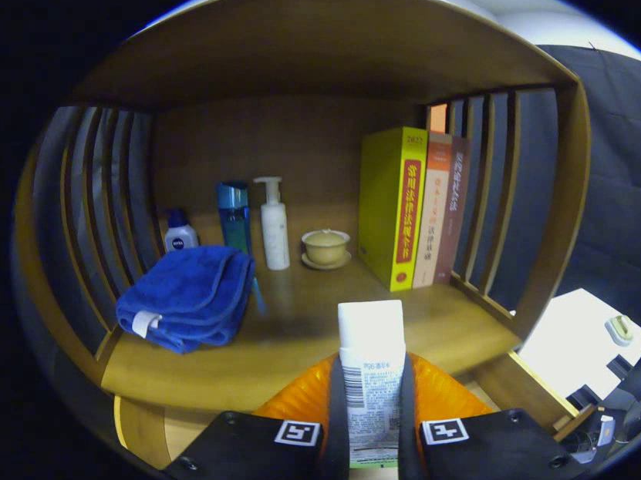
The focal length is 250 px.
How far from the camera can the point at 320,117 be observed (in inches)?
15.84

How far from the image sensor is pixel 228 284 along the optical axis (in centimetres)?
30.2

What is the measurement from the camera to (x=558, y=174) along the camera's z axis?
16.2 cm

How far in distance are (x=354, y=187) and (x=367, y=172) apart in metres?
0.054

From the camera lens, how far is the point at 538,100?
714 mm

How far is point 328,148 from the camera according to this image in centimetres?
42.6

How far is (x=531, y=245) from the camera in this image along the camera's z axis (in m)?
1.009

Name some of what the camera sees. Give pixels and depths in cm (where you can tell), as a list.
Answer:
- slatted shelf walls (99,202)
- tube (372,371): 9.7 cm
- countertop (291,333): 28.3 cm
- blue towel (187,294): 26.7 cm

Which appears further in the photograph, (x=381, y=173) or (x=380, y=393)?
(x=381, y=173)

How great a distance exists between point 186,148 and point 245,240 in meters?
0.230

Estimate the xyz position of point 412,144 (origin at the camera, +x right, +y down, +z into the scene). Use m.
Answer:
(0.108, -0.141, 0.282)

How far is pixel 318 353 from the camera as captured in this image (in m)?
0.246

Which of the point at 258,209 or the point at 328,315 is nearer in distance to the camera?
the point at 328,315

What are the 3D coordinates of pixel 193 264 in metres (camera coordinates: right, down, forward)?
(-0.175, 0.034, 0.312)

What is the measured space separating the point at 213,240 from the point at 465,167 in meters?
0.457

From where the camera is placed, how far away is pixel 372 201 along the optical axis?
1.301ft

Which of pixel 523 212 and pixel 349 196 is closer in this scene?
pixel 349 196

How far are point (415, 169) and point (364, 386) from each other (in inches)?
11.43
